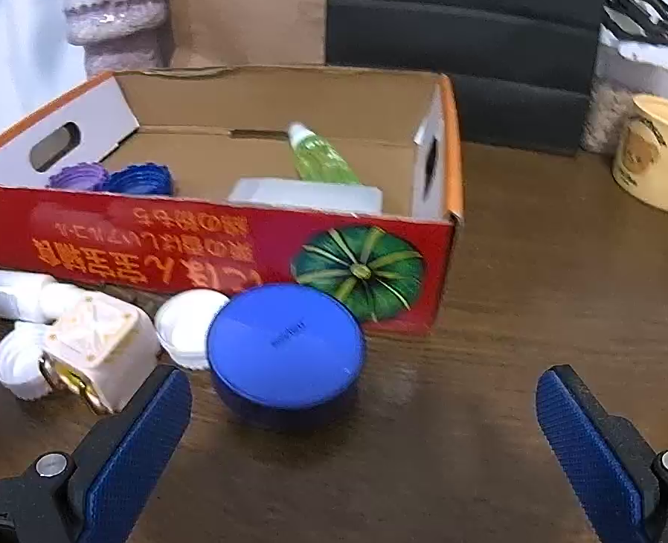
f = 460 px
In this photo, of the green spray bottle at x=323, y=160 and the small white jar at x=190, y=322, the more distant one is the green spray bottle.
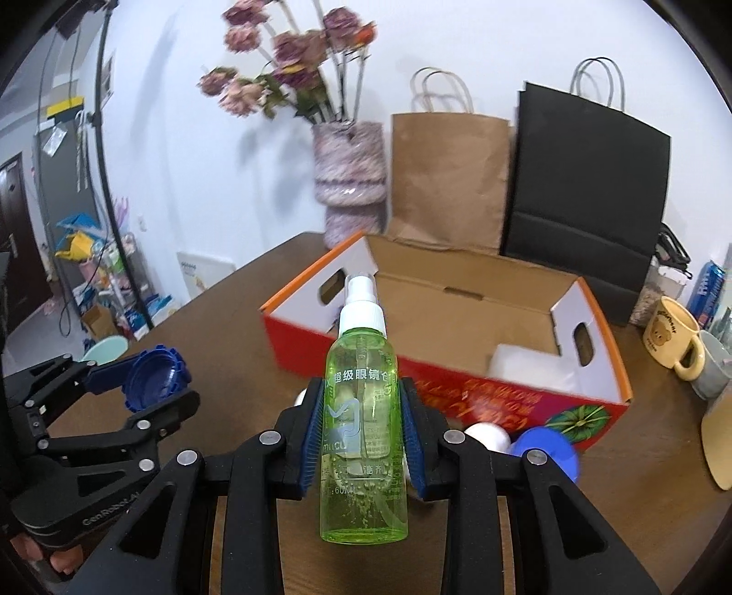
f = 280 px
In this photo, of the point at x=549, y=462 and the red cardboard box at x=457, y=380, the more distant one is the red cardboard box at x=457, y=380.
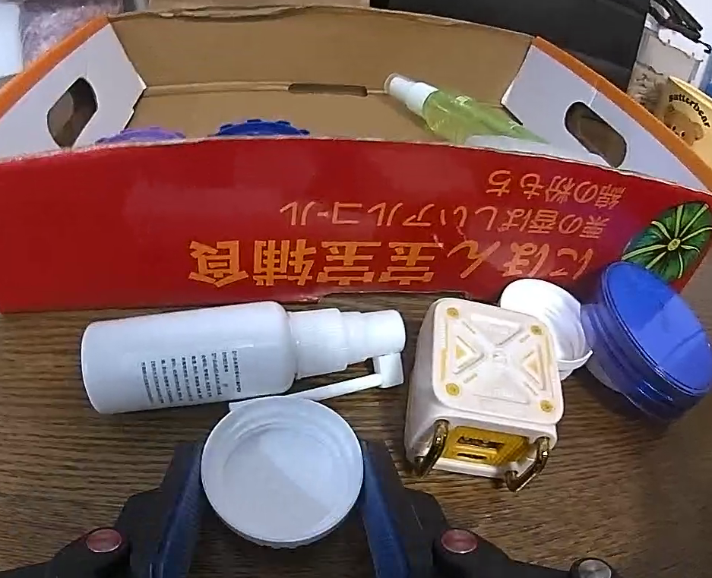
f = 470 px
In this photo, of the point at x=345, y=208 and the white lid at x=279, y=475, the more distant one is the point at x=345, y=208.
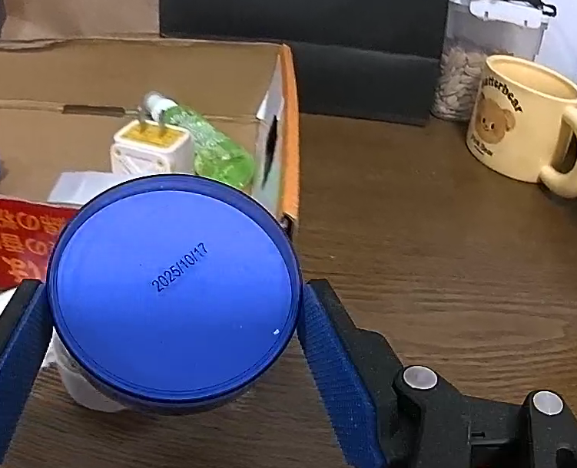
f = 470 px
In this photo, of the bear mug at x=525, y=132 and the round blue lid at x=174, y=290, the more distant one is the bear mug.
